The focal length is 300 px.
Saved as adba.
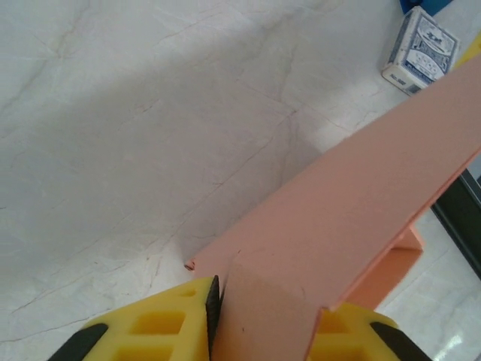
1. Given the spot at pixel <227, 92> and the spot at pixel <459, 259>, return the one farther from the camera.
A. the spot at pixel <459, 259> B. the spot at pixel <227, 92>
A.
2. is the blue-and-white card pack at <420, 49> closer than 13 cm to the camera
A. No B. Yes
A.
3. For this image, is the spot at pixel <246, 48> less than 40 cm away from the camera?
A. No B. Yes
B.
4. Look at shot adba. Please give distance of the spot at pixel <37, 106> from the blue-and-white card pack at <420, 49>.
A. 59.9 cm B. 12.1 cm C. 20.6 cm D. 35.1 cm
D.
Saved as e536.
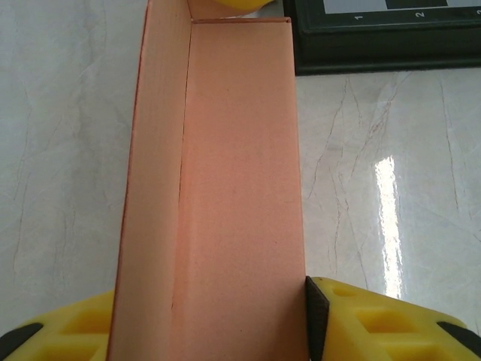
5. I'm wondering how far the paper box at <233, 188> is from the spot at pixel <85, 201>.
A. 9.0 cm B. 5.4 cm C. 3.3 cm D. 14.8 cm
D.
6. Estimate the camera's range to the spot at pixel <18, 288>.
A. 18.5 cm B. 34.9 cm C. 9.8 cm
A.
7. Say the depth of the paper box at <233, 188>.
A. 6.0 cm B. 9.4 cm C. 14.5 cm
B.
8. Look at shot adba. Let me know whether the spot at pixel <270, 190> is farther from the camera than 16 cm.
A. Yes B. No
A.
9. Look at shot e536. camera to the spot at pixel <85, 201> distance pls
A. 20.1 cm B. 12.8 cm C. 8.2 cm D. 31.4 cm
A.
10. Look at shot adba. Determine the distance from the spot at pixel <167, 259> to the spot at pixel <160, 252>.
0.6 cm
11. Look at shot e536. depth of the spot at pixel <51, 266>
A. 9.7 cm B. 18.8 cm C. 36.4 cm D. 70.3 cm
B.
